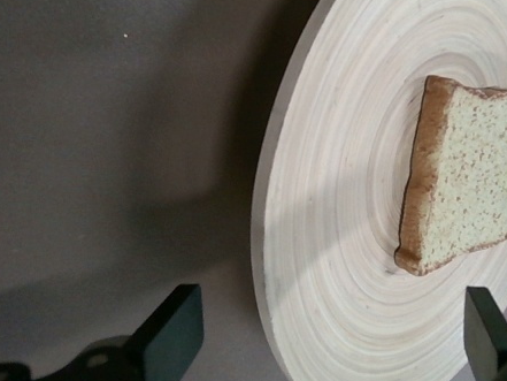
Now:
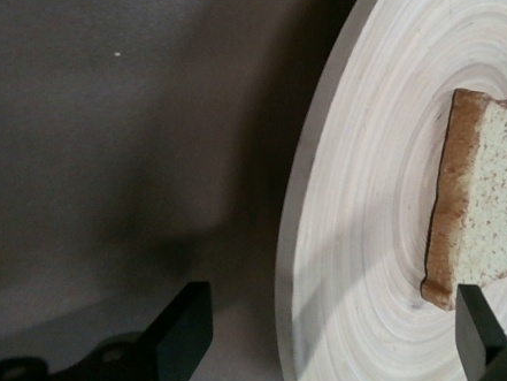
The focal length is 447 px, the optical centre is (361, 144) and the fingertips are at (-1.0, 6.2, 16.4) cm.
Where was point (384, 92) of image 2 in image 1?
[354, 74]
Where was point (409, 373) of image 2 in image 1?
[382, 330]
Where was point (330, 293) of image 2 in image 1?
[303, 247]
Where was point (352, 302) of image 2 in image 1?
[325, 259]
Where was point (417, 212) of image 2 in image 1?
[391, 186]
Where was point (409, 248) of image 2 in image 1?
[384, 218]
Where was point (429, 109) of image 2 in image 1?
[401, 93]
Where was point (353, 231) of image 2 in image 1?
[326, 195]
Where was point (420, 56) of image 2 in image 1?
[390, 44]
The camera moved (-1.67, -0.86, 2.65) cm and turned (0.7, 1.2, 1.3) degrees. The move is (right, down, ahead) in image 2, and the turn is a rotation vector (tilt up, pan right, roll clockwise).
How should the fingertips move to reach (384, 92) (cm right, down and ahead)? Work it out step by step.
Same point in image 1: (354, 74)
Lens distortion: small
With the camera's turn undone = (354, 74) rotated by (-0.7, -1.2, -1.3) degrees = (343, 80)
Shift in x = 343 − 384 = -41 px
Pixels from centre = 343 − 361 = -18 px
Depth = (focal length × move right − pixels from centre × move ahead) ÷ shift = (447 × (-1.67) − (-18) × 2.65) ÷ (-41) = (-746.49 − (-47.7)) ÷ (-41) = -698.79 ÷ (-41) = 17.0 cm
Right of the camera = (x − centre x) × depth ÷ focal length = (384 − 361) × 17.0 ÷ 447 = 0.9 cm
Down from the camera = (y − centre y) × depth ÷ focal length = (92 − 144) × 17.0 ÷ 447 = -2.0 cm
Offset = (right, down, depth) − fingertips = (0.9, -2.0, 17.0) − (-1.0, 6.2, 16.4) = (1.9, -8.2, 0.6) cm
Would the fingertips close on that exact spot? no
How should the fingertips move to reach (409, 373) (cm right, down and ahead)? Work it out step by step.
Same point in image 1: (382, 330)
Lens distortion: small
With the camera's turn undone = (382, 330) rotated by (-0.7, -1.2, -1.3) degrees = (377, 336)
Shift in y = 336 − 373 = -37 px
Pixels from centre = 336 − 144 = 192 px
Depth = (focal length × move down − pixels from centre × move ahead) ÷ shift = (447 × (-0.86) − 192 × 2.65) ÷ (-37) = (-384.42 − 508.8) ÷ (-37) = -893.22 ÷ (-37) = 24.1 cm
Right of the camera ≈ 2.6 cm
Down from the camera ≈ 12.5 cm
Offset = (right, down, depth) − fingertips = (2.6, 12.5, 24.1) − (-1.0, 6.2, 16.4) = (3.6, 6.3, 7.7) cm
Would the fingertips close on that exact spot? no
